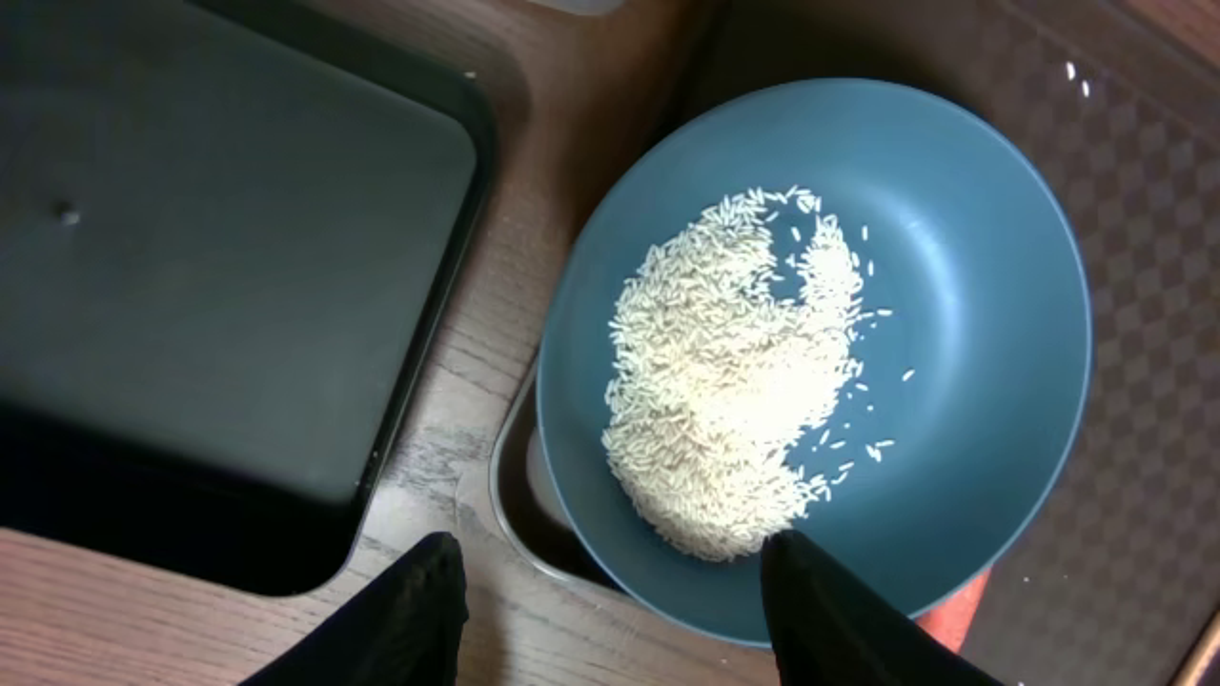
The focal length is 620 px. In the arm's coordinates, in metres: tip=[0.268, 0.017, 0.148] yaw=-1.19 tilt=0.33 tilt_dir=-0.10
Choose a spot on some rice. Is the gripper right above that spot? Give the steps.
Rice: at (734, 364)
Where the gripper would land: (558, 386)
Offset right in the picture ≈ 0.072 m
Offset up in the picture ≈ 0.000 m
Picture right, in the arm's axes = (cos(yaw), sin(yaw)) = (cos(-1.19), sin(-1.19)) = (0.372, -0.928)
Picture up, in the arm's axes = (-sin(yaw), cos(yaw)) = (0.928, 0.372)
Move = offset right * picture right + offset up * picture up = 0.072 * (0.372, -0.928) + 0.000 * (0.928, 0.372) = (0.027, -0.067) m
New position = tip + move = (0.268, 0.017) + (0.027, -0.067) = (0.295, -0.050) m
Length of the move = sqrt(0.027^2 + (-0.067)^2) = 0.072 m
Lined up (within 0.02 m)? 0.072 >= 0.02, so no
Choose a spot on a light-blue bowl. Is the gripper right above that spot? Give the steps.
Light-blue bowl: at (912, 170)
Where the gripper would land: (558, 386)
Offset right in the picture ≈ 0.132 m
Offset up in the picture ≈ 0.076 m
Picture right, in the arm's axes = (cos(yaw), sin(yaw)) = (cos(-1.19), sin(-1.19)) = (0.372, -0.928)
Picture up, in the arm's axes = (-sin(yaw), cos(yaw)) = (0.928, 0.372)
Move = offset right * picture right + offset up * picture up = 0.132 * (0.372, -0.928) + 0.076 * (0.928, 0.372) = (0.120, -0.094) m
New position = tip + move = (0.268, 0.017) + (0.120, -0.094) = (0.388, -0.077) m
Length of the move = sqrt(0.120^2 + (-0.094)^2) = 0.152 m
Lined up (within 0.02 m)? 0.152 >= 0.02, so no
